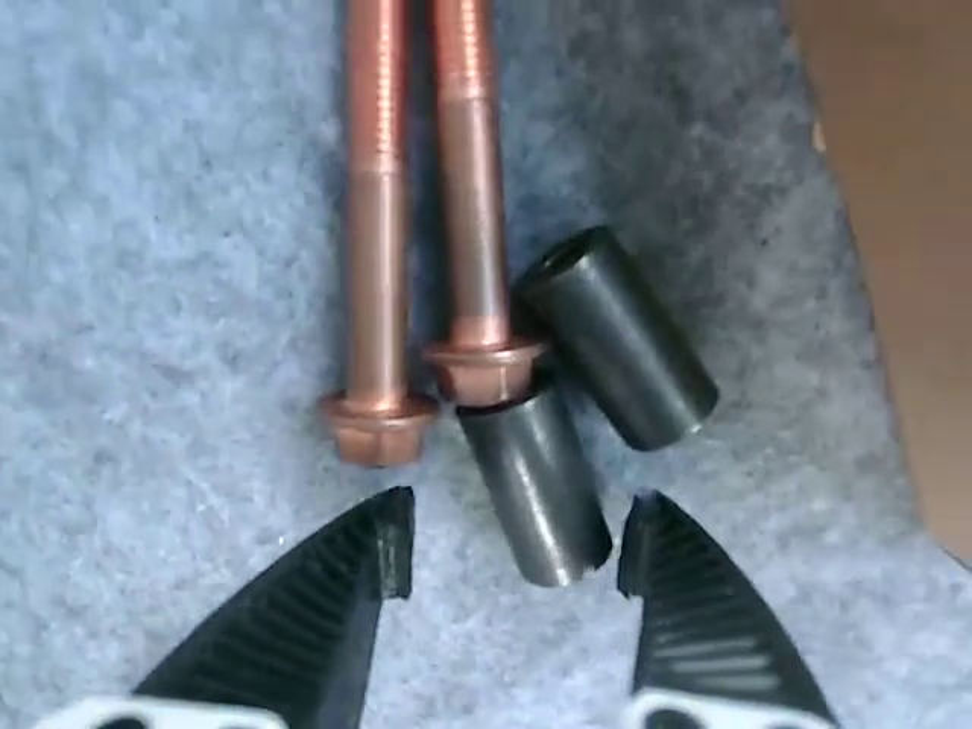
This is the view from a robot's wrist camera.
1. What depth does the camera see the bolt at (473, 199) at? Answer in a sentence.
The range from the camera to the bolt at (473, 199) is 10.3 cm.
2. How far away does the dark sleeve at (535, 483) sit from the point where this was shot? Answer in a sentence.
The estimated depth of the dark sleeve at (535, 483) from the camera is 10.9 cm.
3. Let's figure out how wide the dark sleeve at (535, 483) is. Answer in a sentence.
To fit around the dark sleeve at (535, 483), the fingers should spread 1.7 cm.
